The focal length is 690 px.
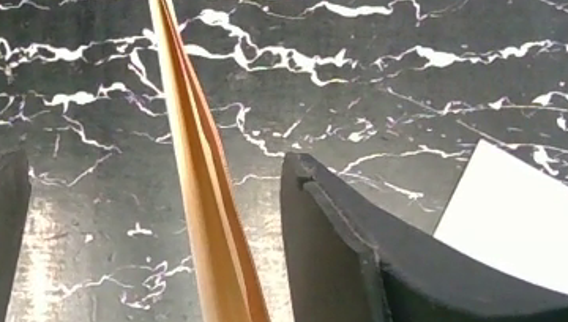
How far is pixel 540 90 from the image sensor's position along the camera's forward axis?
1.695ft

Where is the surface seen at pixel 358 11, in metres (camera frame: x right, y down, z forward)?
(0.053, -0.110, 0.505)

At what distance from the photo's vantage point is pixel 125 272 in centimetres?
46.4

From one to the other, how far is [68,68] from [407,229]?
1.360ft

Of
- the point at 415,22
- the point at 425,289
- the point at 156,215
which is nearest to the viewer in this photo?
the point at 425,289

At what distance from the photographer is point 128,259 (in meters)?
0.47

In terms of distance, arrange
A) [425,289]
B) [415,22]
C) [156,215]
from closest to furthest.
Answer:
[425,289] → [156,215] → [415,22]

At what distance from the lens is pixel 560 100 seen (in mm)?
518

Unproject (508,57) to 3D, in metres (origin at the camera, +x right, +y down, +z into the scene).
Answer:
(0.160, -0.076, 0.516)

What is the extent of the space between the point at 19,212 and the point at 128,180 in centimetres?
34.1

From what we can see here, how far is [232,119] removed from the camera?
48.4 centimetres

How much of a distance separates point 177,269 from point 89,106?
12.8cm

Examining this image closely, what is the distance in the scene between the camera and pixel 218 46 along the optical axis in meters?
0.49

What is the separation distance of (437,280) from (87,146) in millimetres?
419

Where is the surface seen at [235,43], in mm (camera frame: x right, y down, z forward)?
(-36, -85, 490)

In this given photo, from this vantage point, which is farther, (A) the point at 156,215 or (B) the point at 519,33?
(B) the point at 519,33

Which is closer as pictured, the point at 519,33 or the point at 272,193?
the point at 272,193

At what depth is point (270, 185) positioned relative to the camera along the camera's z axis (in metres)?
0.48

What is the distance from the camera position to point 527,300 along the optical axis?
7.0cm

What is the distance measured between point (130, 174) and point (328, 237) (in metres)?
0.39

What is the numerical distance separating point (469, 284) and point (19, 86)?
1.461 ft

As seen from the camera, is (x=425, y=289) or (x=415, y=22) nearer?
(x=425, y=289)

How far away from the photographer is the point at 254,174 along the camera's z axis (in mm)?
482
